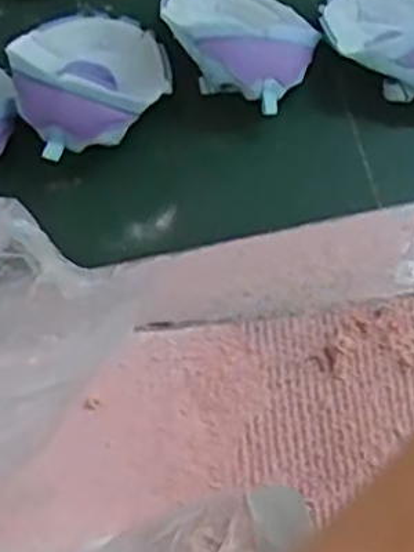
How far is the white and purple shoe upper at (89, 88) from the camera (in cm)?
66.5
